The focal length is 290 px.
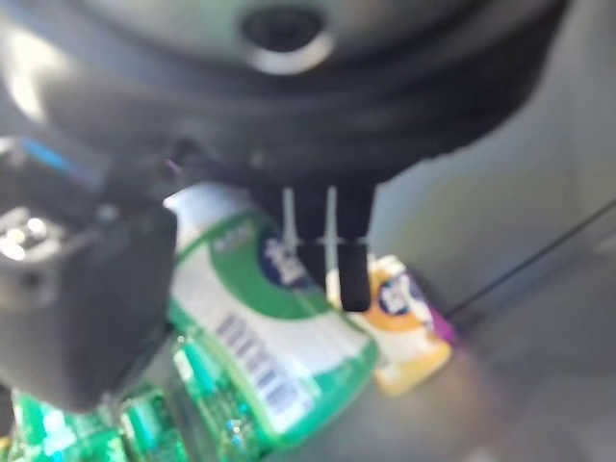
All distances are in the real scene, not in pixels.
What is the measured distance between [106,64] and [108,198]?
0.027 m

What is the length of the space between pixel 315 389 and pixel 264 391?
13mm

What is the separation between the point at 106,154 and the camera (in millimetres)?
59

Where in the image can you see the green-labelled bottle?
[270,337]

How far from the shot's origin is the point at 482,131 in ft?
0.233

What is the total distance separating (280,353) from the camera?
0.075 meters

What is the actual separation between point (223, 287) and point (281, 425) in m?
0.037

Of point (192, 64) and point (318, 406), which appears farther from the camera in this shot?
point (318, 406)

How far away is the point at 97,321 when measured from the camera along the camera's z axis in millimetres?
77

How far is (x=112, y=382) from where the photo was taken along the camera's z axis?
9.0 cm

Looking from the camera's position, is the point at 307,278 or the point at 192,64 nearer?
the point at 192,64

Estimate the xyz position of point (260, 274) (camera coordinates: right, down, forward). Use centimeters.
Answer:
(-1.3, 0.9, 8.0)

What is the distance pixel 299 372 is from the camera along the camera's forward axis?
0.244 feet

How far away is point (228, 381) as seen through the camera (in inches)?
2.92

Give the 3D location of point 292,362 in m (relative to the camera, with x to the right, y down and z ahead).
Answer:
(-0.004, 0.031, 0.075)

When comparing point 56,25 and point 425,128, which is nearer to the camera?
point 56,25

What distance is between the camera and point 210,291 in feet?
0.252
